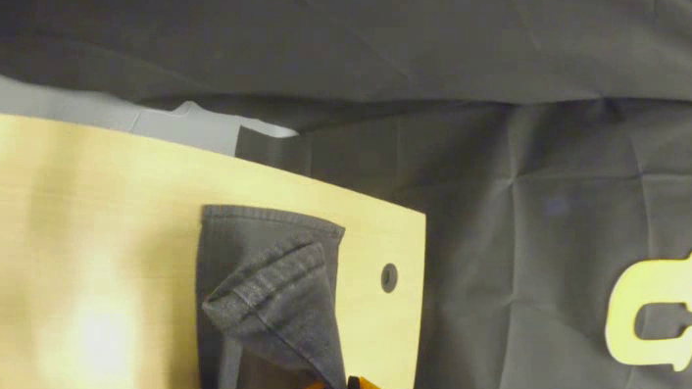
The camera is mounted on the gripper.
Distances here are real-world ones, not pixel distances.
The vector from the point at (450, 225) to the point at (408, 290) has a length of 39.5cm.
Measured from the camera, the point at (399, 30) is 79.4cm away.
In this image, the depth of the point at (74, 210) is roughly 23.6cm.
